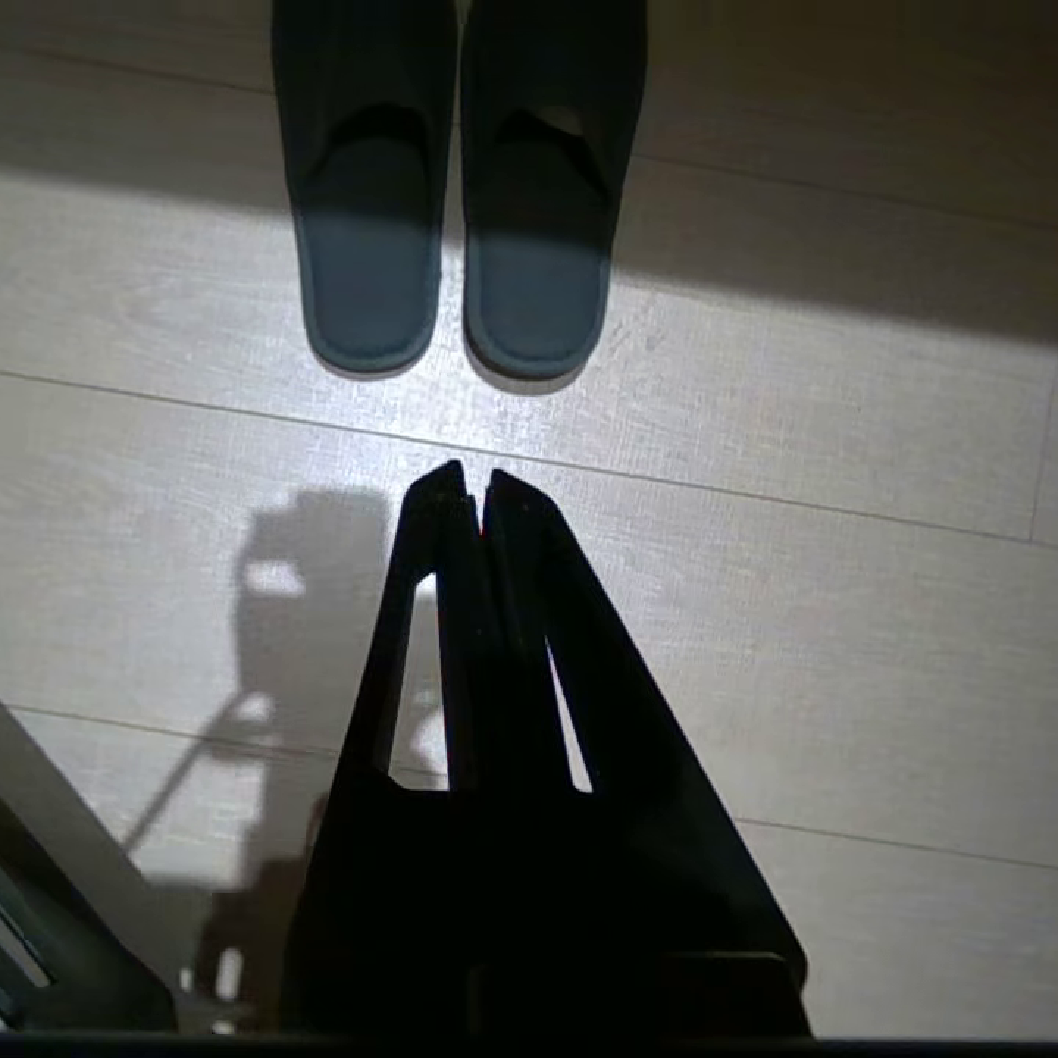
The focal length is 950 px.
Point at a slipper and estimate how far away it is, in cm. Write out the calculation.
Pixel: (363, 49)
Edge pixels: (288, 185), (443, 185)
Size in the image = 443 - 288 = 155 px
Actual size ≈ 9.2 cm
Distance from the camera = focal length * actual size / size in the image = 950 * 9.2 / 155 = 56.4 cm
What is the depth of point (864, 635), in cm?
57.3
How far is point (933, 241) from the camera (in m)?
0.581
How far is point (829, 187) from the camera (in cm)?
58.0
